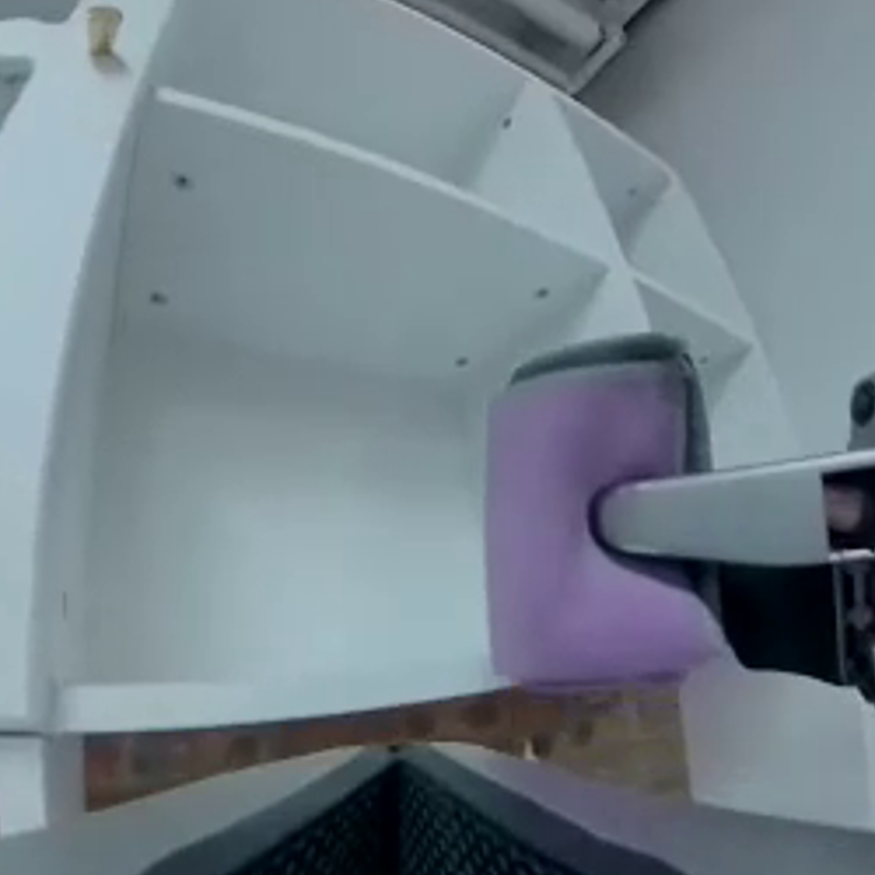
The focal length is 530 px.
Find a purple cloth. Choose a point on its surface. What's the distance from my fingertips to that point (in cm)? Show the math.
Where the fingertips would meet: pixel (435, 723), depth ≈ 11.0 cm
Purple cloth: pixel (575, 614), depth ≈ 18.2 cm
Ahead = object depth - fingertip depth = 18.2 - 11.0 = 7.2 cm
Right of the fingertips ≈ 5.6 cm
Down from the fingertips ≈ -0.5 cm
Straight-line distance = √(ahead² + right² + down²) = √(7.2² + 5.6² + (-0.5)²) = 9.1 cm
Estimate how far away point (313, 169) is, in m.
0.32
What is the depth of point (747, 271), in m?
0.90
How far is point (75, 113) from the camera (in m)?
0.21
